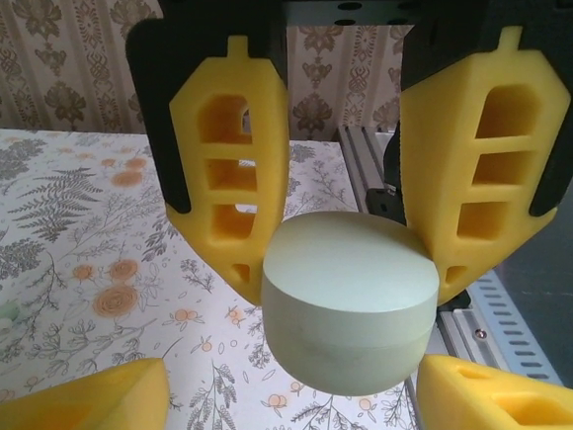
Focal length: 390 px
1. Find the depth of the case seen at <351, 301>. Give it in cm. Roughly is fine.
7 cm.
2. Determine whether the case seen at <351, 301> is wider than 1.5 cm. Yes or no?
Yes.
